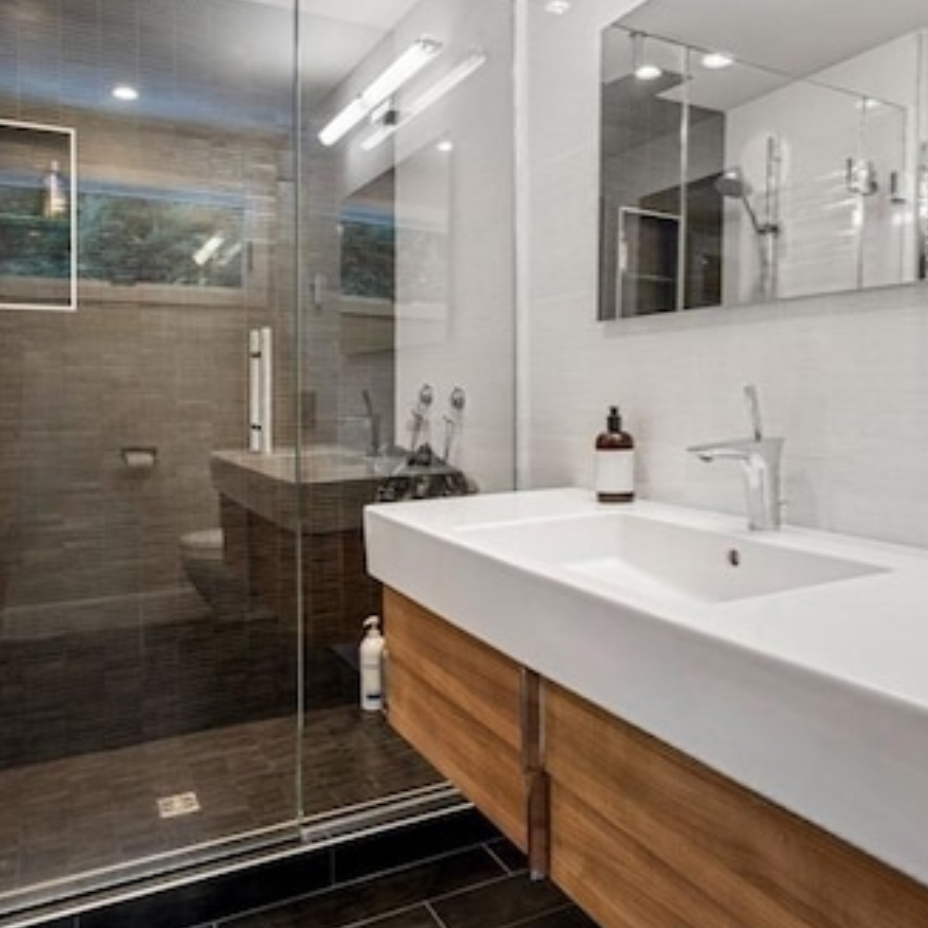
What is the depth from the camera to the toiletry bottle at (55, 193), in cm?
213.1
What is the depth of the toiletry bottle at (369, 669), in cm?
213.7
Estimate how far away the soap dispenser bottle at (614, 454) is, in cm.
171.2
